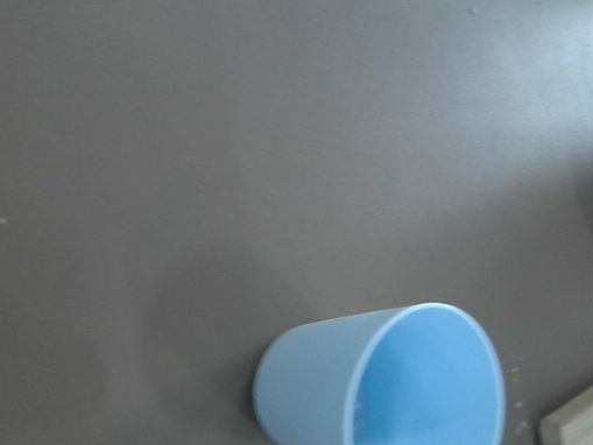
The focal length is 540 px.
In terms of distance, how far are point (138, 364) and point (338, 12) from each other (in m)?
0.214

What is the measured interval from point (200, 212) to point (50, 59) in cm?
8.8

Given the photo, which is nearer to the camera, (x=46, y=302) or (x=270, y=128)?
(x=46, y=302)

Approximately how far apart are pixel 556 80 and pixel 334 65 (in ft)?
0.690

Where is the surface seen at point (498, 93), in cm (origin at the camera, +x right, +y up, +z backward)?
(13.7, 8.7, -37.3)

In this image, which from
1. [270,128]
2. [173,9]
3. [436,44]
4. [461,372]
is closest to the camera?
[461,372]

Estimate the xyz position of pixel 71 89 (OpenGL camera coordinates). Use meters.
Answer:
(-0.092, 0.055, -0.221)

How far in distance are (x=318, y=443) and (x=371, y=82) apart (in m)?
0.202

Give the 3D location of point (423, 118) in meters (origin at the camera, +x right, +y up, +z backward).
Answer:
(0.077, 0.063, -0.331)

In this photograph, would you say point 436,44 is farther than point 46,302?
Yes

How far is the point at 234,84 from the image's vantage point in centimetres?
26.3

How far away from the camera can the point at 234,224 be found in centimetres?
25.3

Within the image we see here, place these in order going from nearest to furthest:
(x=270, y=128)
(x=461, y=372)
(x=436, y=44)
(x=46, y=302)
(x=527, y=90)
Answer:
(x=46, y=302) < (x=461, y=372) < (x=270, y=128) < (x=436, y=44) < (x=527, y=90)

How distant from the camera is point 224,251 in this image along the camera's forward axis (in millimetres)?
248

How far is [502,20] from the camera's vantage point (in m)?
0.387

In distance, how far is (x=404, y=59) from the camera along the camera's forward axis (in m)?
0.329

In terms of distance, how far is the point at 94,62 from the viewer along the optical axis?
0.745ft

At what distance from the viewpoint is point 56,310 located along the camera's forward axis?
206mm

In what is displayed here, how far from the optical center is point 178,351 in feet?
0.757

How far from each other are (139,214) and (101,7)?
0.299 feet

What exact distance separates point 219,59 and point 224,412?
0.164 metres

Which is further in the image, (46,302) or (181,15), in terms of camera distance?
(181,15)

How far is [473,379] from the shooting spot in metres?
0.223
